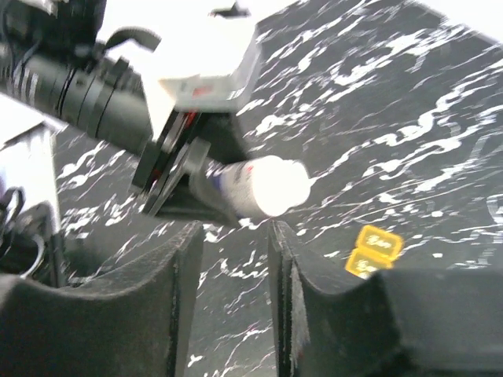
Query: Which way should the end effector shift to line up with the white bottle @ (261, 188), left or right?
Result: Right, judging by the image.
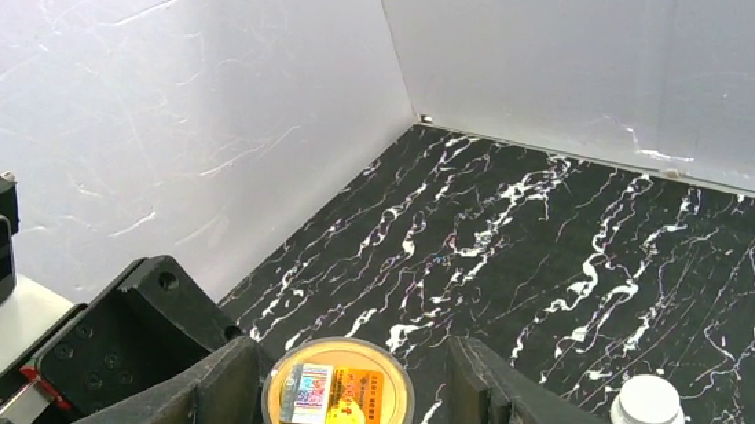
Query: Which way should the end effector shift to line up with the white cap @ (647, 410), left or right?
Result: Right, judging by the image.
